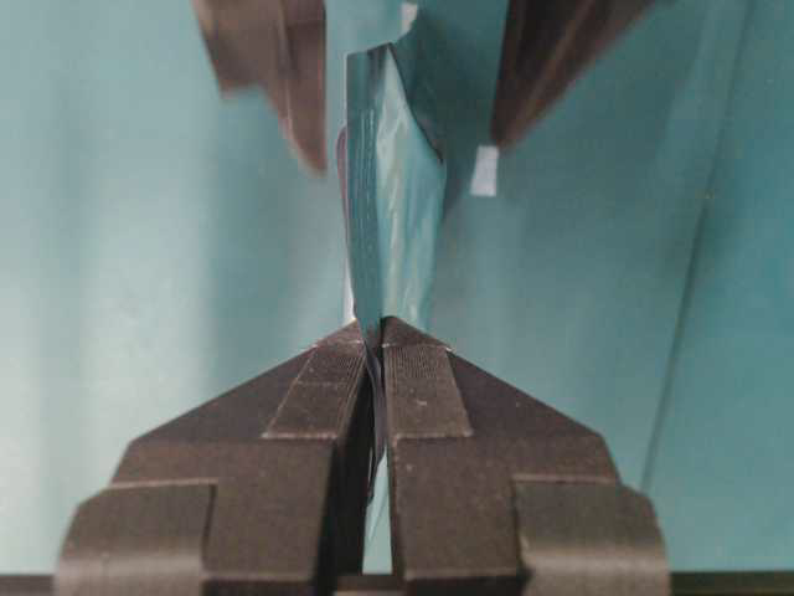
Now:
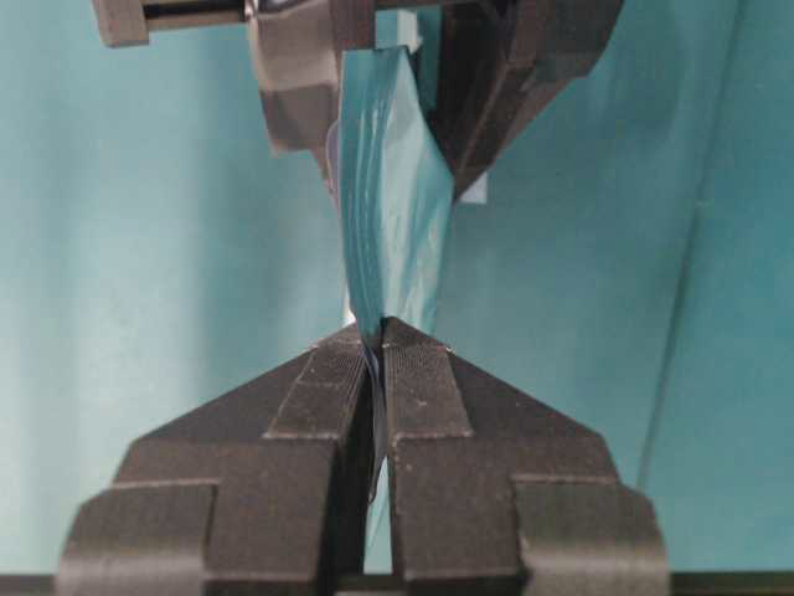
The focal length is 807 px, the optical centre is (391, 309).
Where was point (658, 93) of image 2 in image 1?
[667, 86]
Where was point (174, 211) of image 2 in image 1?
[182, 208]
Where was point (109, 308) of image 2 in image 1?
[119, 305]
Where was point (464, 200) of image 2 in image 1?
[474, 193]
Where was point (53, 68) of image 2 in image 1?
[62, 65]
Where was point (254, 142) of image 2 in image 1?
[263, 137]
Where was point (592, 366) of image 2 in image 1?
[602, 361]
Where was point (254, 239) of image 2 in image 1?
[263, 234]
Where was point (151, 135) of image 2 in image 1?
[160, 132]
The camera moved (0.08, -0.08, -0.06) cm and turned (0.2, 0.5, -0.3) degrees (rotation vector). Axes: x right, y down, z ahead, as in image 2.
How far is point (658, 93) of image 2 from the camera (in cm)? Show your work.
In image 1: (667, 86)
Lens distortion: small
With the camera's turn undone = (667, 86) rotated by (-0.2, -0.5, 0.3) degrees = (660, 91)
Disparity in x = 660 - 658 = 2 px, too small to triangulate
Depth by eye ≈ 29.5 cm
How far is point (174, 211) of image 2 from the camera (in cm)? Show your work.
In image 1: (182, 208)
Lens distortion: small
With the camera's turn undone = (182, 208) rotated by (-0.2, -0.5, 0.3) degrees = (175, 210)
Disparity in x = 175 - 174 = 1 px, too small to triangulate
Depth by eye ≈ 29.6 cm
